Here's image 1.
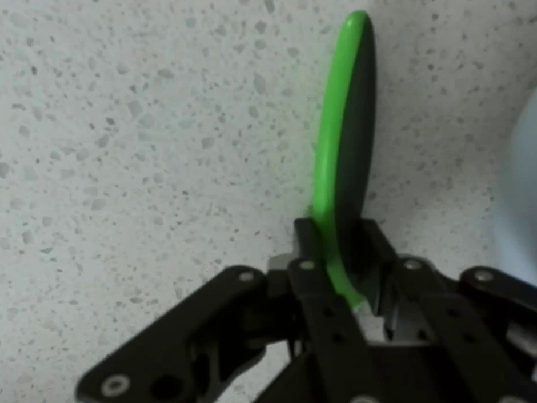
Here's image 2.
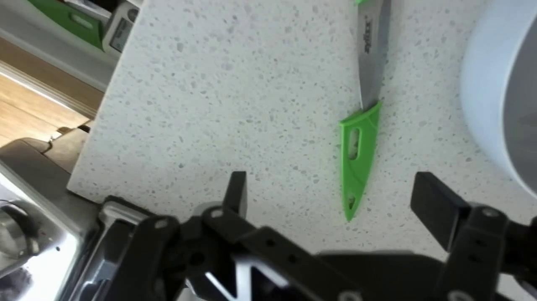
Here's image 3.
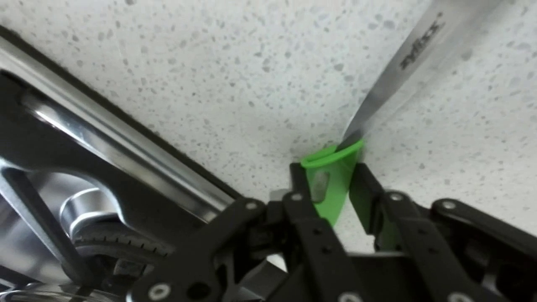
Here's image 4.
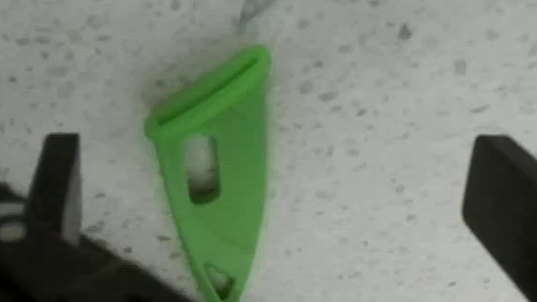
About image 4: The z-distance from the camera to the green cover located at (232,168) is 181 millimetres.
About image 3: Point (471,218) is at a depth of 111 millimetres.
